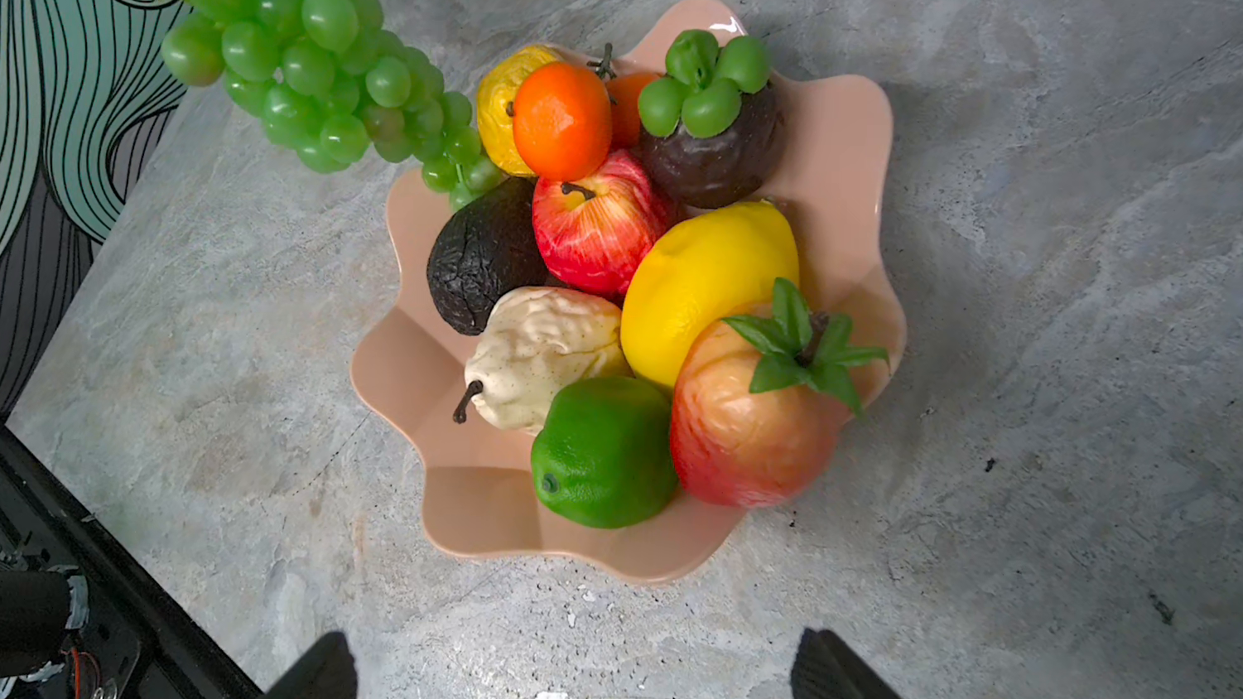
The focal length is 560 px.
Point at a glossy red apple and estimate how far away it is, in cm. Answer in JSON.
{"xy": [601, 217], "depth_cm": 23.8}
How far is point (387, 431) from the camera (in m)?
0.344
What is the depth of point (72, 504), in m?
0.457
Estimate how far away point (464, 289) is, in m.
0.261
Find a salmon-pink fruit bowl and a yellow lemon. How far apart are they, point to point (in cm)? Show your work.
Salmon-pink fruit bowl: pixel (485, 518), depth ≈ 23.6 cm
Yellow lemon: pixel (711, 269), depth ≈ 20.6 cm
Offset in the image plane ≈ 12.9 cm
Depth offset = 23.6 − 20.6 = 3.0 cm
Distance = √(offset in the image plane² + depth offset²) = √(12.9² + 3.0²) = 13.2 cm
